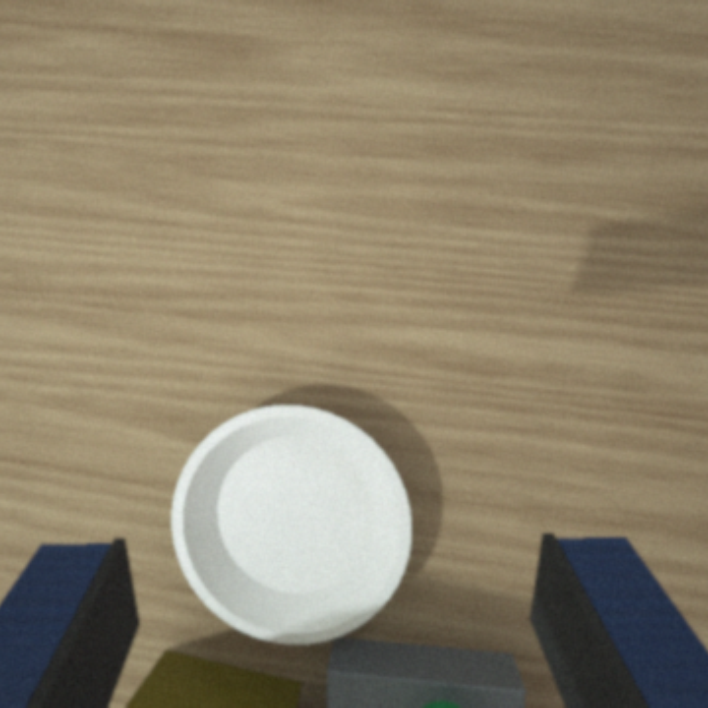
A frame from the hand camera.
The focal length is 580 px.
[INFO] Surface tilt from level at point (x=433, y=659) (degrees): 90 deg
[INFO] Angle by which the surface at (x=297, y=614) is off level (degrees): 51 deg
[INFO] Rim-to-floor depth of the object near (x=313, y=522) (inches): 0.5 in
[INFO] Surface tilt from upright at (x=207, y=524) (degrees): 41 deg
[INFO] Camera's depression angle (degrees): 85 deg
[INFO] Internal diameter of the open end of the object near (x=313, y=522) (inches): 3.1 in
